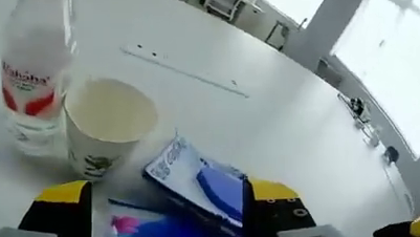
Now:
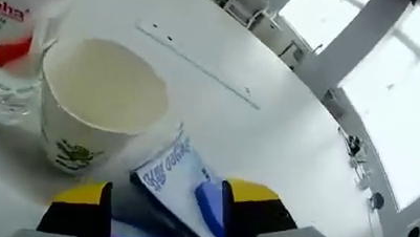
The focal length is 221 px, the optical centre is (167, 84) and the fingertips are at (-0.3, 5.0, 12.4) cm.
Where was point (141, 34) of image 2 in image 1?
[128, 56]
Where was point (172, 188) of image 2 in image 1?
[176, 177]
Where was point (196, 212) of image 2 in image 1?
[199, 191]
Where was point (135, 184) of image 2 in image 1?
[146, 177]
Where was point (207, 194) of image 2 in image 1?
[207, 177]
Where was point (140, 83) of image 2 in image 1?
[134, 103]
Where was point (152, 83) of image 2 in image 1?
[143, 102]
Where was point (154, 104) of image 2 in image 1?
[147, 117]
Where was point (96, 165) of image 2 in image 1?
[116, 168]
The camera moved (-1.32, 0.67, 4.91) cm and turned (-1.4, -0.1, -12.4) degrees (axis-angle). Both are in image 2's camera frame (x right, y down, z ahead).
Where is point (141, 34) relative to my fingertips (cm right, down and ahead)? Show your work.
Match in image 1: (128, 56)
Lens distortion: small
With the camera's turn undone = (128, 56) rotated by (1.4, 0.1, 12.4) degrees = (136, 43)
Disparity in y = 43 - 34 = 9 px, too small to triangulate
Depth by eye ~ 33.9 cm
Right of the camera ~ -4.0 cm
Down from the camera ~ -8.0 cm
Offset = (right, down, depth) - fingertips = (-4.0, -8.0, 33.9) - (-0.3, 5.0, 12.4) = (-3.7, -13.0, 21.5) cm
Between the fingers? no
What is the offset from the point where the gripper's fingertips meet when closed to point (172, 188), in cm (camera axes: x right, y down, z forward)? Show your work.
Match in image 1: (176, 177)
Lens distortion: too large to triangulate
Depth by eye ~ 14.7 cm
Right of the camera ~ 0.3 cm
Down from the camera ~ 7.5 cm
Offset = (right, down, depth) - fingertips = (0.3, 7.5, 14.7) - (-0.3, 5.0, 12.4) = (0.6, 2.5, 2.3) cm
Between the fingers? no
